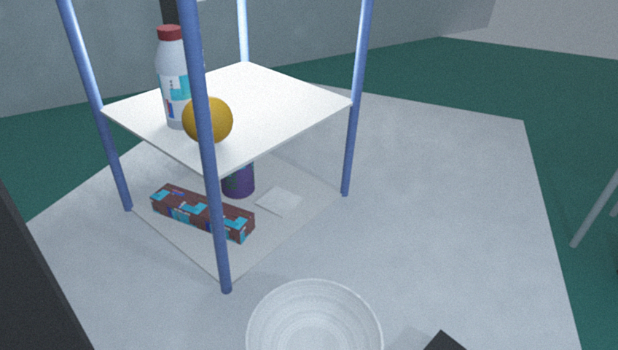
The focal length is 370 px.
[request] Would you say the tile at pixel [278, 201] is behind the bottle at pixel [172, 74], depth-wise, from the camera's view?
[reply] yes
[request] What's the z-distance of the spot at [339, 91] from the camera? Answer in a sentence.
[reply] The distance from the camera to the spot at [339, 91] is 46.7 in.
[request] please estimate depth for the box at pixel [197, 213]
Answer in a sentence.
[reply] The box at pixel [197, 213] sits 25.2 in from the camera.
